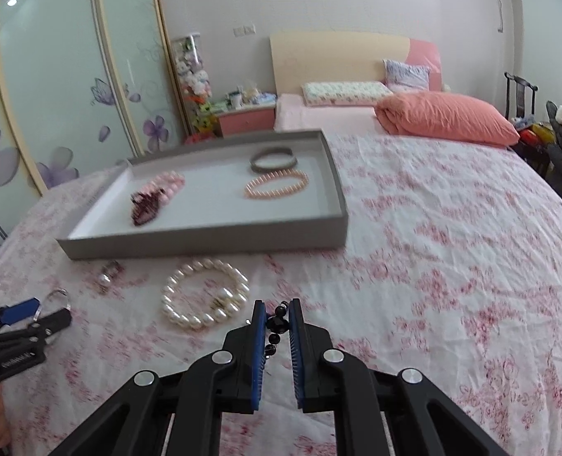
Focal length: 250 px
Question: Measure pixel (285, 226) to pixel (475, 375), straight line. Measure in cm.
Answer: 17.6

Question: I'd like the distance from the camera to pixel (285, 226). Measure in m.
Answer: 0.192

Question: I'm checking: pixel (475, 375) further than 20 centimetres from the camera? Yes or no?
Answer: no

